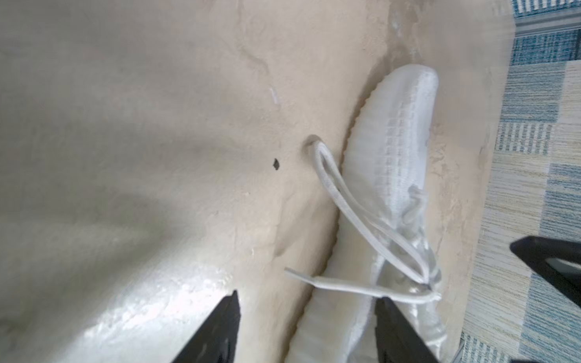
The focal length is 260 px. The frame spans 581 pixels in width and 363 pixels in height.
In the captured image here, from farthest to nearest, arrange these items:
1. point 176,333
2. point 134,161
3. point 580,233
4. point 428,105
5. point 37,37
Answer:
point 580,233 → point 428,105 → point 176,333 → point 134,161 → point 37,37

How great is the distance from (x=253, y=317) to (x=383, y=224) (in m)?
0.090

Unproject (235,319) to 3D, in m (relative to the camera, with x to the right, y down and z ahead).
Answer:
(-0.019, 0.045, 0.097)

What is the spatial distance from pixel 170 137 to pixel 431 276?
6.15 inches

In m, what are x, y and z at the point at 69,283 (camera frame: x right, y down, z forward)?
(-0.071, 0.031, 0.092)

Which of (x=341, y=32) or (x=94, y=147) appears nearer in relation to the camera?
(x=94, y=147)

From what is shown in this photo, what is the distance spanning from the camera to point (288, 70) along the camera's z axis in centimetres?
13.5

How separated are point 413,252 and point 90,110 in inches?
6.43

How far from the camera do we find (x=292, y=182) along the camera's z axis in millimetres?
152

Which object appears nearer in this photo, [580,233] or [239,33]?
[239,33]

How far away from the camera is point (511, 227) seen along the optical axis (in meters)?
0.594

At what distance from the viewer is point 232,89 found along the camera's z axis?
0.117m

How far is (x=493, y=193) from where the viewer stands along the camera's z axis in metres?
0.621

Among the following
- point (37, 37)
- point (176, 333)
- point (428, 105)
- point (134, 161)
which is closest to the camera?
point (37, 37)

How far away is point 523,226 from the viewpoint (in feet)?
1.902

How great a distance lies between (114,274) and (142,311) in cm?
1.9

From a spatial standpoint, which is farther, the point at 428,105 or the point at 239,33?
the point at 428,105

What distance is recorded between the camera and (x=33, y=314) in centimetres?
8.8

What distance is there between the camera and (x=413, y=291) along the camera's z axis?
0.153 meters

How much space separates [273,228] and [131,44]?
100 millimetres

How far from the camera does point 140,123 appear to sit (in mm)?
96

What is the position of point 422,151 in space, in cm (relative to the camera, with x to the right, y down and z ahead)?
(9.7, -2.1, 18.7)

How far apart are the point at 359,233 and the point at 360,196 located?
0.077 feet
